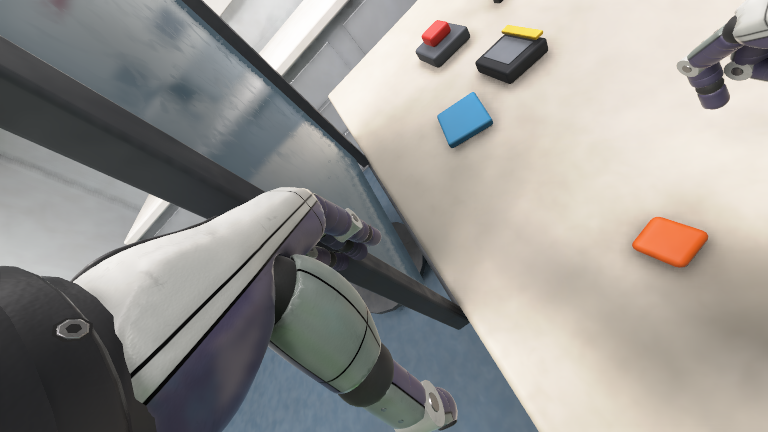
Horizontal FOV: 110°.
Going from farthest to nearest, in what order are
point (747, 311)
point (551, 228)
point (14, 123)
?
point (551, 228)
point (747, 311)
point (14, 123)

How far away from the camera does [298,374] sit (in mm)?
1577

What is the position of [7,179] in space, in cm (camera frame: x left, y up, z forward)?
(308.7, 29.9, 221.2)

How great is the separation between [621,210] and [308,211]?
0.384m

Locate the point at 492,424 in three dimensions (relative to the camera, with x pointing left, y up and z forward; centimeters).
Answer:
(-37.8, -72.7, 94.0)

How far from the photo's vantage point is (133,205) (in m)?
2.907

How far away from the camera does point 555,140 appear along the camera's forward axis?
1.378 ft

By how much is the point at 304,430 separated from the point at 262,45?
2.925 m

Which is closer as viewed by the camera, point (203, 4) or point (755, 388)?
point (755, 388)

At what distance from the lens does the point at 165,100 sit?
22.0 cm

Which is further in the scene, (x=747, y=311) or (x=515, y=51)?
(x=515, y=51)

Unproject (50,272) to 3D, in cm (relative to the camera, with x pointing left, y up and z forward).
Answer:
(250.6, -42.5, 202.7)

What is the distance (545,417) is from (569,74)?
509mm

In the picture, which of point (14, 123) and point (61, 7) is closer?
point (14, 123)

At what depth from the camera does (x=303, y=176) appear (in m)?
0.350

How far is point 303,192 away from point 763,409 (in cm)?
37.9

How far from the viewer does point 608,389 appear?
0.264m

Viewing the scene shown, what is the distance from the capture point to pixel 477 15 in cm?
72.4

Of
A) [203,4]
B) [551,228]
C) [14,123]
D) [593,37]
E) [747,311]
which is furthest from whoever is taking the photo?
[203,4]

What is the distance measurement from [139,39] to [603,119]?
567 mm

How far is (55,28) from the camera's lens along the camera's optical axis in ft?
0.579

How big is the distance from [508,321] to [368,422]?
118.6 centimetres

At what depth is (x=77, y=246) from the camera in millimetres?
2274
